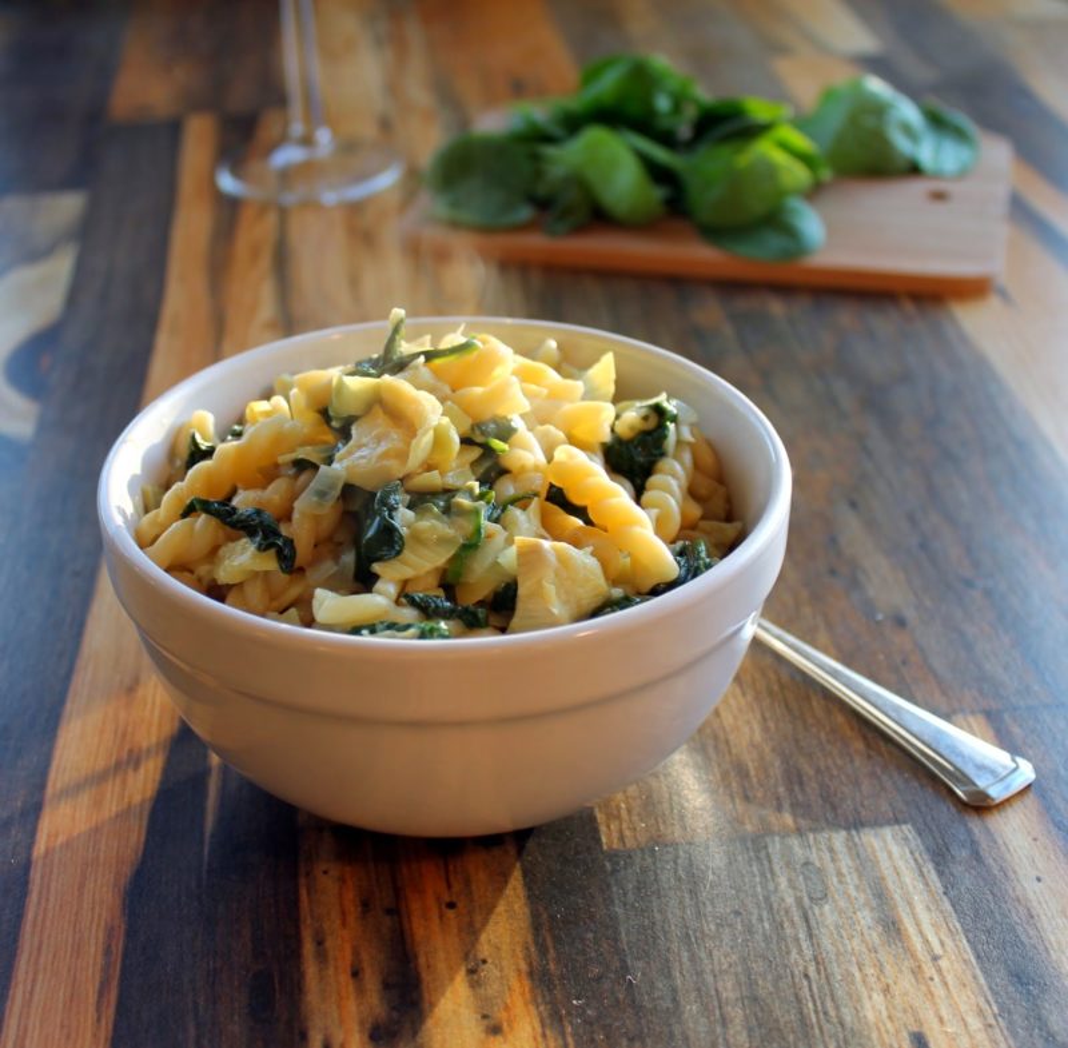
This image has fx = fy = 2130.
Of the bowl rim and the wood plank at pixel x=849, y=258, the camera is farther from the wood plank.
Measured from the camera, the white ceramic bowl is 0.433 metres away.
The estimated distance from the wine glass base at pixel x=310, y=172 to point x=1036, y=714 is 0.428 metres.
